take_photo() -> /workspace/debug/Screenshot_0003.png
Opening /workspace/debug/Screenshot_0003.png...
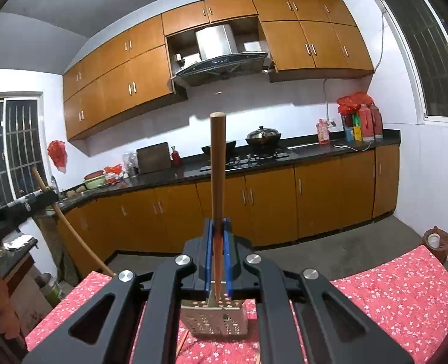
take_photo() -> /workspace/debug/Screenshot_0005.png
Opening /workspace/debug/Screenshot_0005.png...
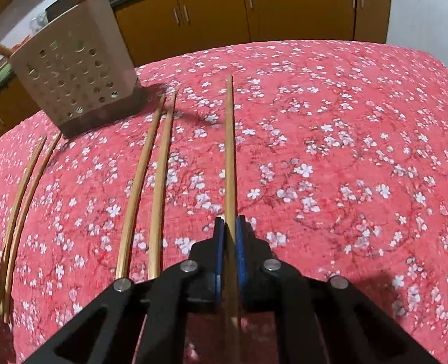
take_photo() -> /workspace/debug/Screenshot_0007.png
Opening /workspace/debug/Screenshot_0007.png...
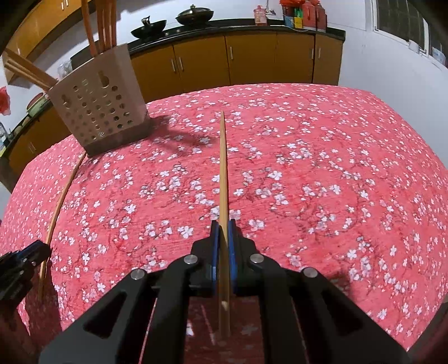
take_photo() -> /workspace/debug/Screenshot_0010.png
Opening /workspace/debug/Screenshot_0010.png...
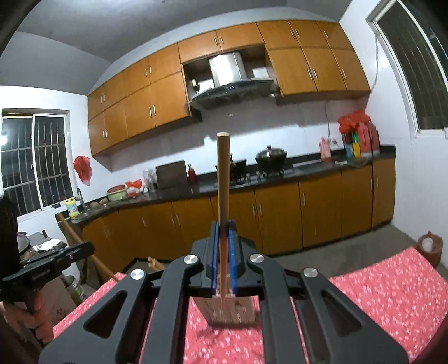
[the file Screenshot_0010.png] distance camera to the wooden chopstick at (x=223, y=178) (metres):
0.10
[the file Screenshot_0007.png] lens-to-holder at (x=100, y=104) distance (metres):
0.17
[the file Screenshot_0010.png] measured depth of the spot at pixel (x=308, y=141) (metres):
1.78
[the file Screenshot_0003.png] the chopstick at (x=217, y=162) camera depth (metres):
0.09
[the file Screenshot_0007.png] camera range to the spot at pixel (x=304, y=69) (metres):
1.20
